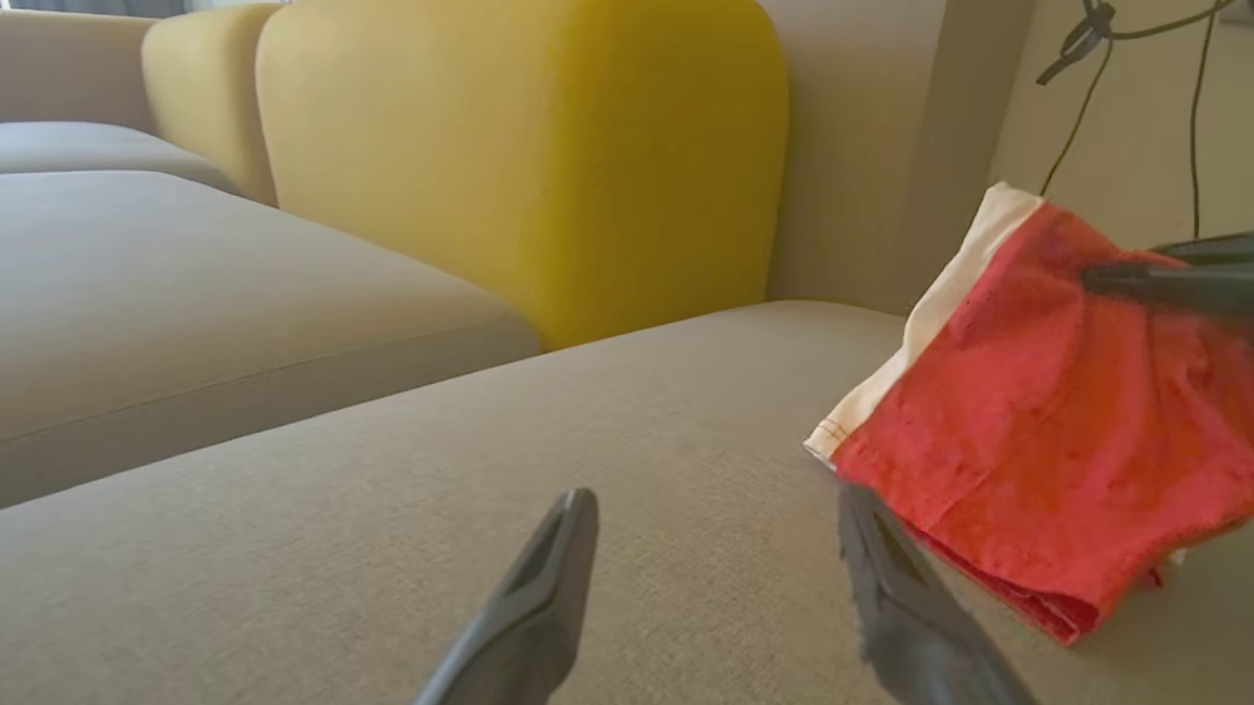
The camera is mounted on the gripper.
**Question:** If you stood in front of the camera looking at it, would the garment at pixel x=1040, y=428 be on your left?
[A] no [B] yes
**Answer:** [B] yes

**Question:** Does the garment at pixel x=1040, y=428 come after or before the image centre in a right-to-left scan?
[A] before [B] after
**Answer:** [A] before

